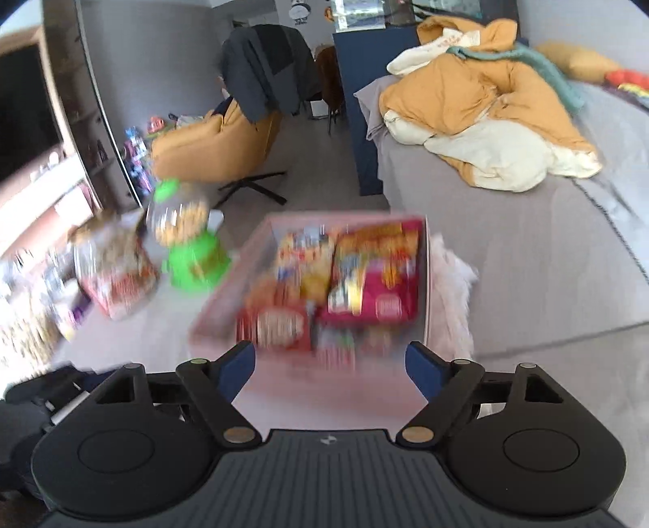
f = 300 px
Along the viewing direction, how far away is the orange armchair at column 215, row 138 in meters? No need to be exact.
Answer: Looks like 1.30m.
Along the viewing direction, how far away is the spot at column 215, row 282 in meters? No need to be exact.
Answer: Looks like 0.39m.
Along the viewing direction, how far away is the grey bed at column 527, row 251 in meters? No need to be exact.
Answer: Looks like 0.44m.
